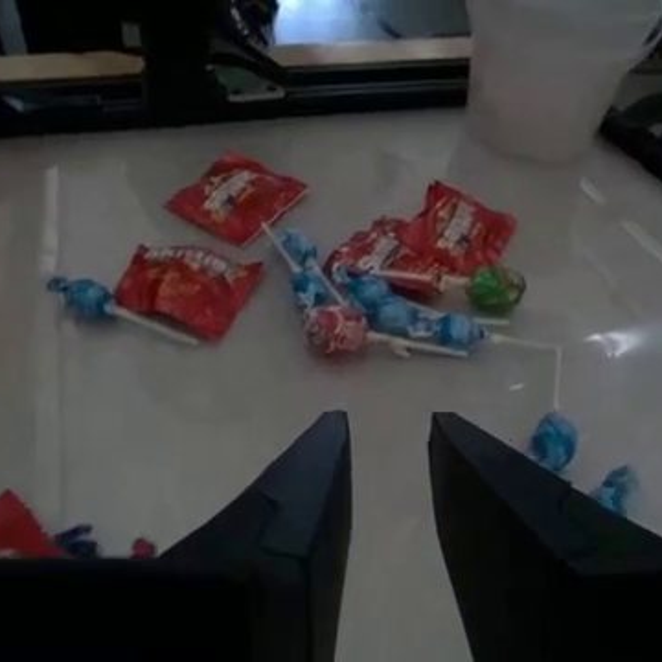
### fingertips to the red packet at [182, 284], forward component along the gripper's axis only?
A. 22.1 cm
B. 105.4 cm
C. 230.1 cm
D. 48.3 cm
A

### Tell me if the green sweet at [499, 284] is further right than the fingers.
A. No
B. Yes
B

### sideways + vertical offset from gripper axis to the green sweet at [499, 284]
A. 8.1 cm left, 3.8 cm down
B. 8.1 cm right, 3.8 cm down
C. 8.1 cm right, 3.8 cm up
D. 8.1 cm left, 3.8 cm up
B

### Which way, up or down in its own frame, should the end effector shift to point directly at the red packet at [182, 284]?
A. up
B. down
B

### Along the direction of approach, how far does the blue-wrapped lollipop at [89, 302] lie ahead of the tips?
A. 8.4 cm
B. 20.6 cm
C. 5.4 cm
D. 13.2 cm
B

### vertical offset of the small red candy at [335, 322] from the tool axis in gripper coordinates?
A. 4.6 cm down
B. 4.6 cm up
A

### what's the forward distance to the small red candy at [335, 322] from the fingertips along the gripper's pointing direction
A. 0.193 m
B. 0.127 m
A

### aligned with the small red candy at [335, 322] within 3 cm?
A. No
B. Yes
A

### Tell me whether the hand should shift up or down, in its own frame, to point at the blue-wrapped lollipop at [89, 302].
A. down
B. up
A

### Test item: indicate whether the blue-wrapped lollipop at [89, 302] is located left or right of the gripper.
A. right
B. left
B

